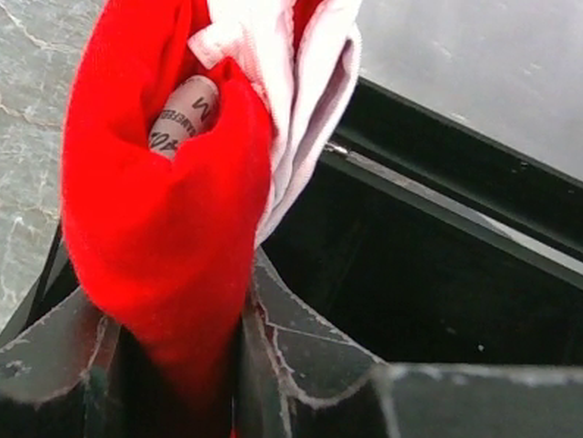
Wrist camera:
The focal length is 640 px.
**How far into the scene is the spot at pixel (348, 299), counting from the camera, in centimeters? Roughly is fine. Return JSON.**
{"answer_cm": 26}

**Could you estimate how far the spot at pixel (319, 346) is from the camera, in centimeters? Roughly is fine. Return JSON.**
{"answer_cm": 9}

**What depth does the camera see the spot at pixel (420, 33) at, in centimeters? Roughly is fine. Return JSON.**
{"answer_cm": 31}

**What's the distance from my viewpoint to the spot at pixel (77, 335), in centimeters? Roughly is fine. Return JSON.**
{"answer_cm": 9}

